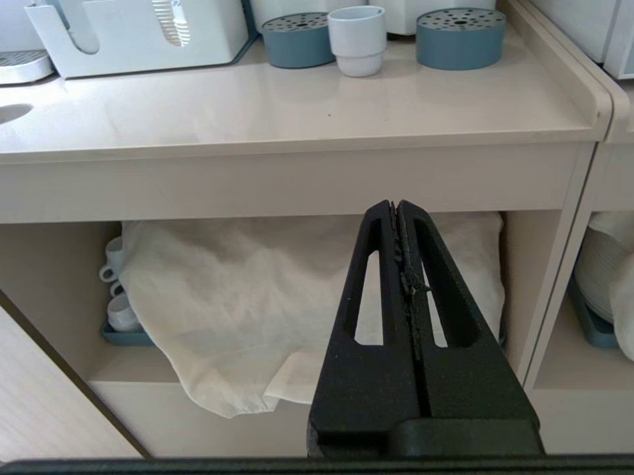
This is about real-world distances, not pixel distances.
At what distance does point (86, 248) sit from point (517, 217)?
0.79 meters

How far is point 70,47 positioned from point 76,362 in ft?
1.80

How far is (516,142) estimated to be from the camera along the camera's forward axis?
41.4 cm

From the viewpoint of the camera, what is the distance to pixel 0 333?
0.75 meters

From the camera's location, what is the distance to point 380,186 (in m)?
0.48

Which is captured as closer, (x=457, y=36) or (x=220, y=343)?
(x=457, y=36)

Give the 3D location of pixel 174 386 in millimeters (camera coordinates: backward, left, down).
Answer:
(-832, 265, 280)

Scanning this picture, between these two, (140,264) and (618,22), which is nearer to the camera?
(618,22)

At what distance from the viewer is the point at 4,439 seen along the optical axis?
1056 millimetres

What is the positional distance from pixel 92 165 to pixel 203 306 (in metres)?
0.36

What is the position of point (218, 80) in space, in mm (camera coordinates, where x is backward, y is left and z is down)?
(-622, 137, -223)

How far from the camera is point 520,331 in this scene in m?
0.65

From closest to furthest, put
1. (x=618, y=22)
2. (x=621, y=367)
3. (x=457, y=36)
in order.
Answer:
(x=618, y=22), (x=457, y=36), (x=621, y=367)

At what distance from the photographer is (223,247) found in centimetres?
80.7

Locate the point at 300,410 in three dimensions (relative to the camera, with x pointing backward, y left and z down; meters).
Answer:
(-0.822, 0.030, 0.329)

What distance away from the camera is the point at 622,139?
39.0 cm

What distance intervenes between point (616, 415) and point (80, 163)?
925 mm

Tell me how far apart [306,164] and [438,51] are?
0.25m

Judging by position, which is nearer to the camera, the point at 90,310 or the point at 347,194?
the point at 347,194

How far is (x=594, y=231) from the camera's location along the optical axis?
0.71 m

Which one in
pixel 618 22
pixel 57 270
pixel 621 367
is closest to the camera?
pixel 618 22

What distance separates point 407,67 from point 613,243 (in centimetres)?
45.4

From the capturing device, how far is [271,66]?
2.110 ft
